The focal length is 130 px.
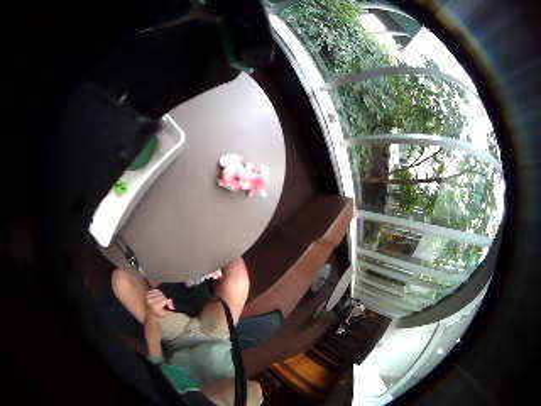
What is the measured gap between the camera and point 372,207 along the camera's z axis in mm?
1489

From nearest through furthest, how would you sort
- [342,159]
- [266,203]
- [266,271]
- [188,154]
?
[188,154], [266,203], [266,271], [342,159]

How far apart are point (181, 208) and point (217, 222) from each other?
0.13 metres

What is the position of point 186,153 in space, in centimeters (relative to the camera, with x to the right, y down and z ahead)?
(-29.1, -14.1, 35.9)

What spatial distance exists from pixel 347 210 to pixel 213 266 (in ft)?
3.81

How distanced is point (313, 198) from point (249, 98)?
1.25m

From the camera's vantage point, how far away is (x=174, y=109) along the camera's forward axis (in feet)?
1.01

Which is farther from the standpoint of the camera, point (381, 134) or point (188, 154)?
point (381, 134)

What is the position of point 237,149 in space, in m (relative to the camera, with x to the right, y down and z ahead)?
(-0.139, -0.172, 0.453)

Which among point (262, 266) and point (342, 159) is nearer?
point (262, 266)

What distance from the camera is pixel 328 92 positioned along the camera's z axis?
1054 millimetres

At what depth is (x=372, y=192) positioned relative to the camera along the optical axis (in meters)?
1.41

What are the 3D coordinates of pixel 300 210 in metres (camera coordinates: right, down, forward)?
(0.281, 0.166, 1.383)

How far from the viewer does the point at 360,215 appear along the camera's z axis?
1.63m

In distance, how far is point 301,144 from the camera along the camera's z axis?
4.512ft

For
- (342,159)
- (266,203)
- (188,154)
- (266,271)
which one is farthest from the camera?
(342,159)

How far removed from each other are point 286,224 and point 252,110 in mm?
1059

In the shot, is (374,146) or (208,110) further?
(374,146)

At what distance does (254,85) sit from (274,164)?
0.38 metres

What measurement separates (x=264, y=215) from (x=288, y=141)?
1.00m

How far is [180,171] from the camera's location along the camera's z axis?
354mm

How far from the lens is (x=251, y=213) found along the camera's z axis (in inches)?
20.02

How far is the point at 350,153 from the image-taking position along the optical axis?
135.2cm
